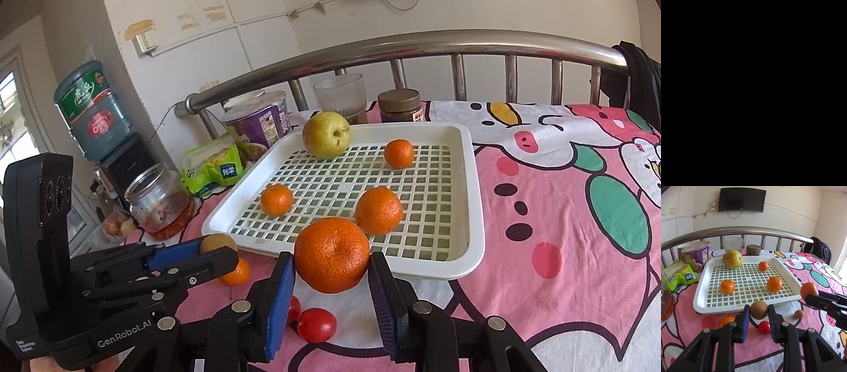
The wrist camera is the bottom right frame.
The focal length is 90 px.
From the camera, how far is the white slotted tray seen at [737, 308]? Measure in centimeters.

~17.3 centimeters.

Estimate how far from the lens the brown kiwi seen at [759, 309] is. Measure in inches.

~4.1 inches.

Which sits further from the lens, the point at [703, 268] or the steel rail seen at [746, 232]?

The steel rail seen at [746, 232].

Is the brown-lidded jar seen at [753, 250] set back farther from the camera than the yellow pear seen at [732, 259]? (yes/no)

Yes.

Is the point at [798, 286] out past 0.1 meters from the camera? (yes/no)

Yes.

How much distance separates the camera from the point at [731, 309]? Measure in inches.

~6.6 inches.

